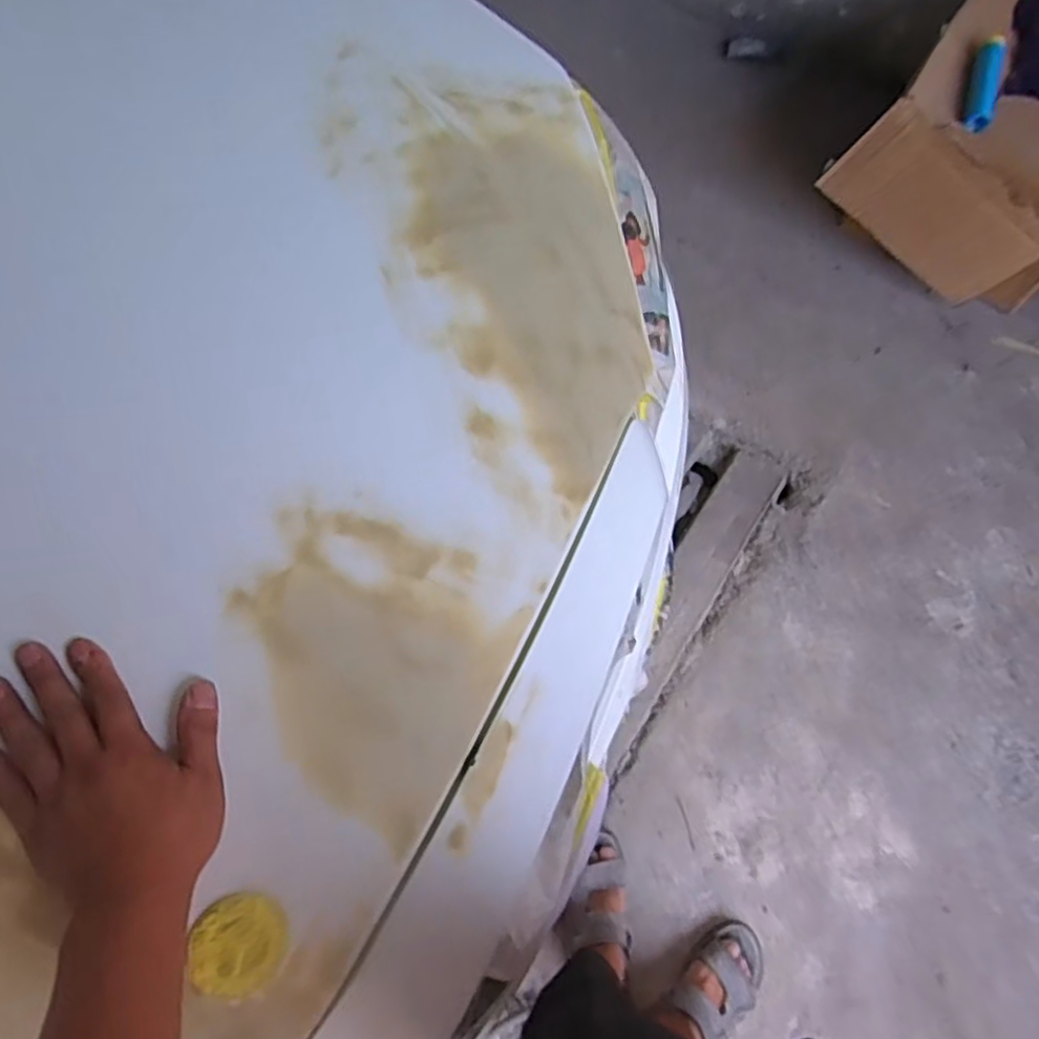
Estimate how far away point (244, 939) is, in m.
0.42
